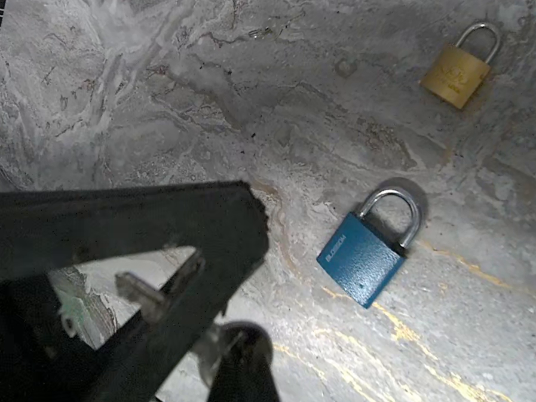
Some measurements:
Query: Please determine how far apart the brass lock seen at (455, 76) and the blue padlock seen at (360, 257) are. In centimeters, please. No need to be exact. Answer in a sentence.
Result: In the real scene, the brass lock seen at (455, 76) and the blue padlock seen at (360, 257) are separated by 10 cm, point to point.
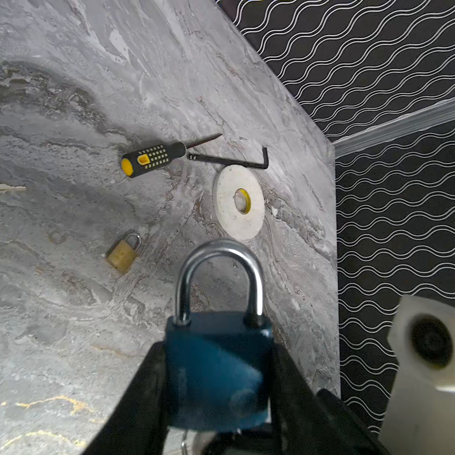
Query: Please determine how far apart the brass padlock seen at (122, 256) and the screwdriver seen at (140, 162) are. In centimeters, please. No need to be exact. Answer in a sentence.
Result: In the real scene, the brass padlock seen at (122, 256) and the screwdriver seen at (140, 162) are separated by 10 cm, point to point.
